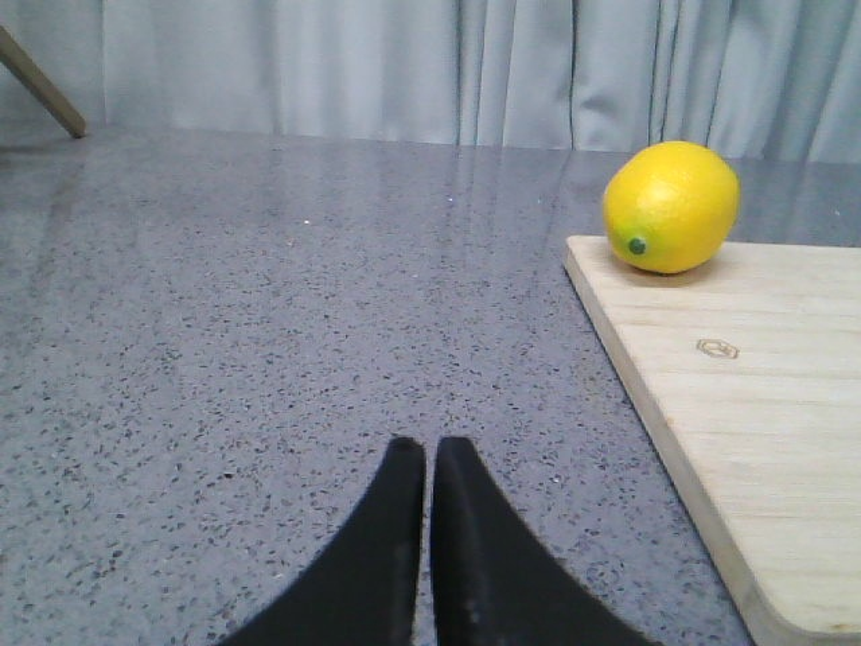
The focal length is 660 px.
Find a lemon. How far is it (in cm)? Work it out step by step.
Pixel: (671, 207)
Opposite edges: (603, 207), (739, 207)
Size in pixels = 739 − 603 = 136 px
Actual size ≈ 6.7 cm
Distance from the camera = focal length × actual size / size in pixels = 660 × 6.7 / 136 = 32.5 cm
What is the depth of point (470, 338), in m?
0.326
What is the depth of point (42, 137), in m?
0.638
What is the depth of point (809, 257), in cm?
39.8
